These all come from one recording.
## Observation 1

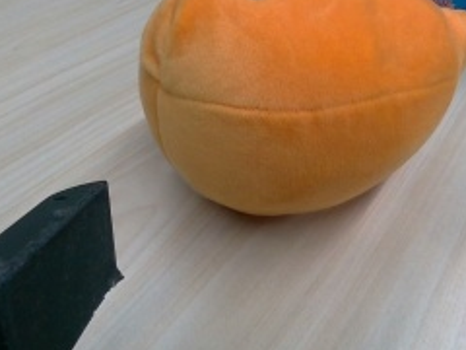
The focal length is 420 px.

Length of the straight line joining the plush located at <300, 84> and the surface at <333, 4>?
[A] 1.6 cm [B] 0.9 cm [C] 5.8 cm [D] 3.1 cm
[D]

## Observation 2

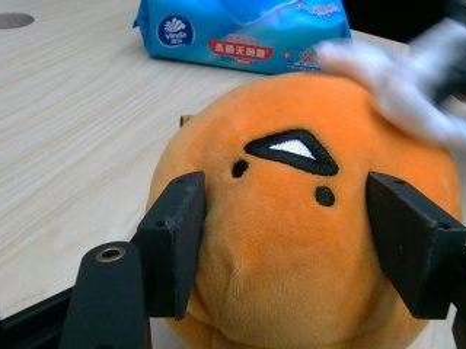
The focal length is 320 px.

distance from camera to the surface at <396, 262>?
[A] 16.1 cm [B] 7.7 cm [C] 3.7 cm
[B]

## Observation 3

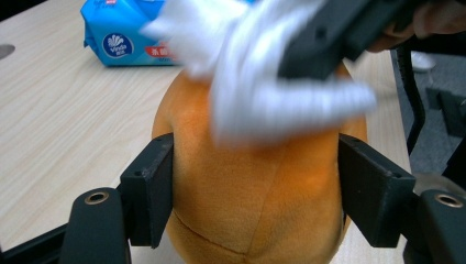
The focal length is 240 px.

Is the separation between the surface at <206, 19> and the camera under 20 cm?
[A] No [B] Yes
[B]

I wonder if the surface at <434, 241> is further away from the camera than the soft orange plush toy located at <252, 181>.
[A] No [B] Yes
[A]

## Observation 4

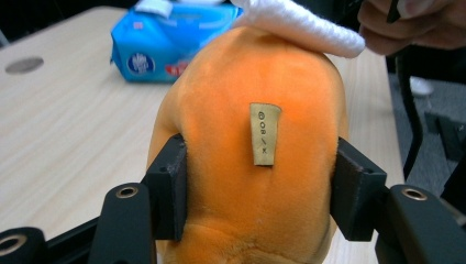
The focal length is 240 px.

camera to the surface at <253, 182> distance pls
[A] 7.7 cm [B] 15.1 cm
[A]

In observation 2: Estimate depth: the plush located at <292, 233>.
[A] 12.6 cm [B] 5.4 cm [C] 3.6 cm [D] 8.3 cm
[D]

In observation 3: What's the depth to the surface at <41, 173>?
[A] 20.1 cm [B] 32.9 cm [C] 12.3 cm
[A]

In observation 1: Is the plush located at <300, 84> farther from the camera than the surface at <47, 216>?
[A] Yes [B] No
[A]

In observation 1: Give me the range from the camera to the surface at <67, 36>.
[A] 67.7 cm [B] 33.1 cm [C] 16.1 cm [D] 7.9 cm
[B]

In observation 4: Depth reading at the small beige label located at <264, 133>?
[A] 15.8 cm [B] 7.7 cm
[B]

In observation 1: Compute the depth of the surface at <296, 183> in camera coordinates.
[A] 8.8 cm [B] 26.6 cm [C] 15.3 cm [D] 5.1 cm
[C]

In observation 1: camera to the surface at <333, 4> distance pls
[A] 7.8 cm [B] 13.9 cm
[B]

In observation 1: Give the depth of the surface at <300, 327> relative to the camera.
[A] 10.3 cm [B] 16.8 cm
[B]

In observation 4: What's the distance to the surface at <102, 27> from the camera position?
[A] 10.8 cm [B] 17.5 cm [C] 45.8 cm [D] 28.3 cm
[C]

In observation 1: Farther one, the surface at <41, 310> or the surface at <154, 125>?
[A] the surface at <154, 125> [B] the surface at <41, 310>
[A]

